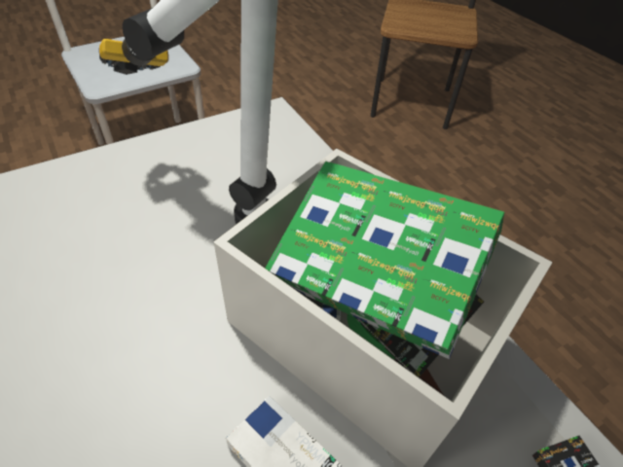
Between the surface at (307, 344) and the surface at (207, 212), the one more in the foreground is the surface at (307, 344).
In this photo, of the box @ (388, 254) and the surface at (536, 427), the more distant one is the surface at (536, 427).
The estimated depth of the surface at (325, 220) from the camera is 67.3 cm.
